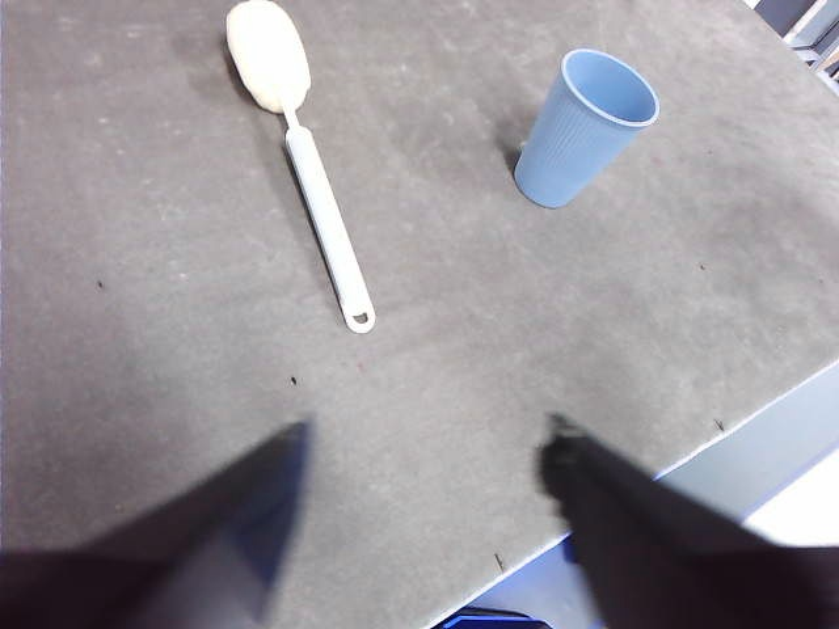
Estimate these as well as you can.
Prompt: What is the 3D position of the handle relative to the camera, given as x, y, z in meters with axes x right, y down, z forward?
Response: (-0.047, -0.005, 0.387)

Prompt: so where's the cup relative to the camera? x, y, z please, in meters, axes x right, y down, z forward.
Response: (0.102, -0.132, 0.450)

